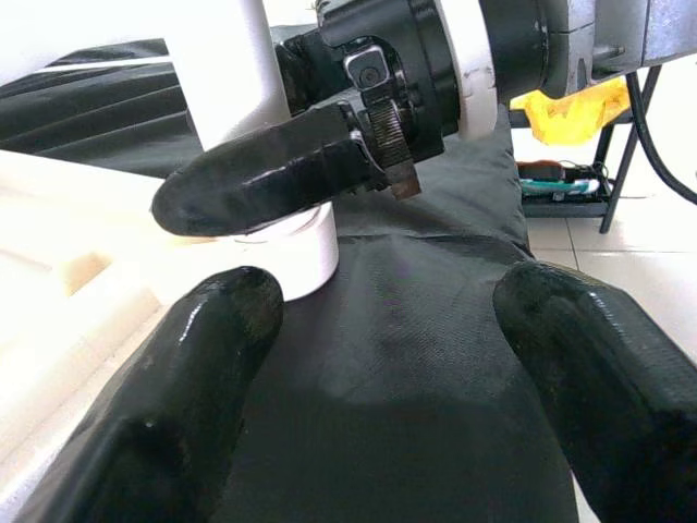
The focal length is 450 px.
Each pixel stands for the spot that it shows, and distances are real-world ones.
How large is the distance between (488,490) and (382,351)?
65 millimetres

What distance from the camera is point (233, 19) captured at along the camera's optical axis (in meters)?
0.128

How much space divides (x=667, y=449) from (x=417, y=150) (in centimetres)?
10.5

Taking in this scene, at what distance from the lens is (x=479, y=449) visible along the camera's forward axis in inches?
5.99

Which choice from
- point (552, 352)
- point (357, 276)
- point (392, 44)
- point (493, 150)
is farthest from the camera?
point (493, 150)

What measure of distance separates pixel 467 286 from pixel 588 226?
3.120 ft

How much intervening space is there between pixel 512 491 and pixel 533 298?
0.293 feet

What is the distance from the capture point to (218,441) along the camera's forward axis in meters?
0.067

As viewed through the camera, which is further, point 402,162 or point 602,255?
point 602,255

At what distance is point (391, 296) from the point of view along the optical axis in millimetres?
211

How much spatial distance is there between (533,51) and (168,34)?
0.106 m

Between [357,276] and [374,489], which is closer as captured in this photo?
[374,489]

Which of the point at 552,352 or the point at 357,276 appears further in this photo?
the point at 357,276

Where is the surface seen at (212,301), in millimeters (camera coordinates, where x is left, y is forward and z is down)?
(24, 77, 7)

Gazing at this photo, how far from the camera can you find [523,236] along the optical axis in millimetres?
239

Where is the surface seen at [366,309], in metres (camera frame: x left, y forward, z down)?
(-0.006, 0.207, 0.023)

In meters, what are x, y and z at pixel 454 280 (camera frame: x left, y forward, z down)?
(-0.049, 0.214, 0.010)

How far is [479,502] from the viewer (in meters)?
0.140

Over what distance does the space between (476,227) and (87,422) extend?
8.39 inches

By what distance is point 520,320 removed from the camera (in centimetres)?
9.0

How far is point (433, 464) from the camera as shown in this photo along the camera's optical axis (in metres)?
0.150

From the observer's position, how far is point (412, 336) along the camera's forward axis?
0.628 ft

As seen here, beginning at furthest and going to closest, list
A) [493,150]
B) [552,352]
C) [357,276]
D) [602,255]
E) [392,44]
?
1. [602,255]
2. [493,150]
3. [357,276]
4. [392,44]
5. [552,352]
